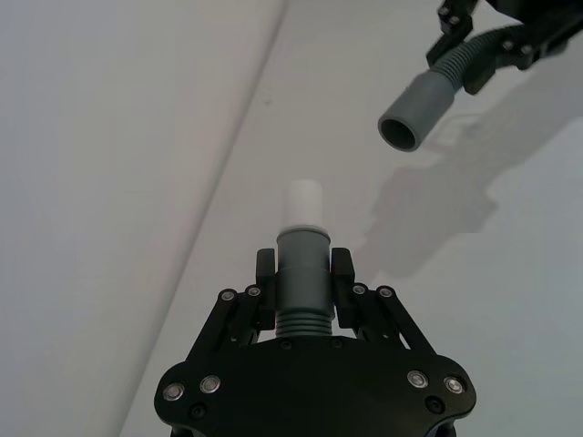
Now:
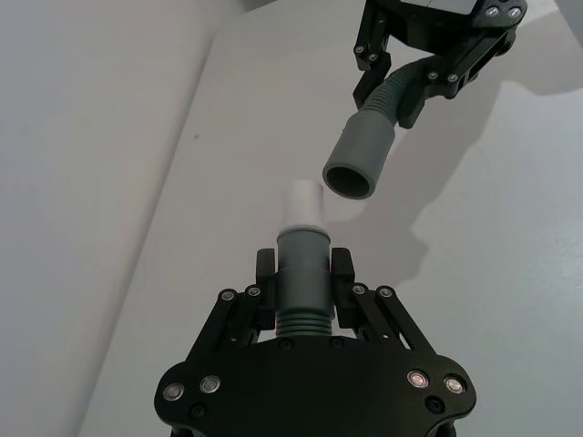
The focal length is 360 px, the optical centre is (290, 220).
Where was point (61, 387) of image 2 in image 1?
[137, 337]
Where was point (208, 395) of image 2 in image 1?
on the gripper
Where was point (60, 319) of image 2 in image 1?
[143, 272]
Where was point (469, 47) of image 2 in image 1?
moved
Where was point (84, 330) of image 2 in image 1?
[162, 287]
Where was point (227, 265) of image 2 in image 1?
hidden
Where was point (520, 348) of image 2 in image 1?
out of view
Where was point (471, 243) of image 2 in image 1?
out of view
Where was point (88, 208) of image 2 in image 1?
[180, 166]
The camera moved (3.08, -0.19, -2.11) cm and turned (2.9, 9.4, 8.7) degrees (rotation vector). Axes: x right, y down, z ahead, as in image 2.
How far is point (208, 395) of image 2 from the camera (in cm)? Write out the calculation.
In image 1: it moves with the camera, so can't triangulate
Depth ≈ 9.6 cm
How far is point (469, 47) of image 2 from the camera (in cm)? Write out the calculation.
In image 1: it moved, so can't triangulate
Depth ≈ 17.5 cm
